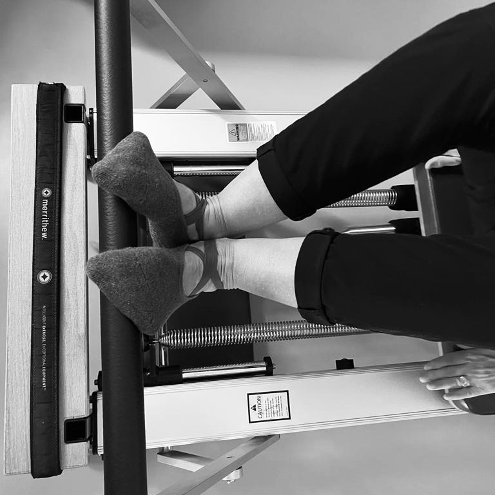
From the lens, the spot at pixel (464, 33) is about 1.030m away.
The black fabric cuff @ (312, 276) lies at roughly 1.047m from the camera.
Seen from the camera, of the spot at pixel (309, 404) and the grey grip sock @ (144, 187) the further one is the spot at pixel (309, 404).
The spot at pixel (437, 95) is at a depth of 1.039m.
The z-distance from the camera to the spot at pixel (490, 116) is 1.078m.
